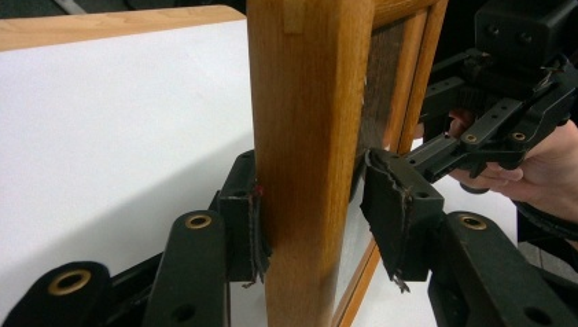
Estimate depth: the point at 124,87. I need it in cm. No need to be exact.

Maybe 29 centimetres.

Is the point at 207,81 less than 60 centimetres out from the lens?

Yes

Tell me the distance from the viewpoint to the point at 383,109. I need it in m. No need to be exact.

It's 0.12 metres away.

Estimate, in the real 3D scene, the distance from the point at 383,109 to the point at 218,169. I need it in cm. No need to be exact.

About 18 centimetres, straight-line.

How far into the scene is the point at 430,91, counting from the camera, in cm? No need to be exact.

20 centimetres, roughly.

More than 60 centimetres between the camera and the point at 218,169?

No

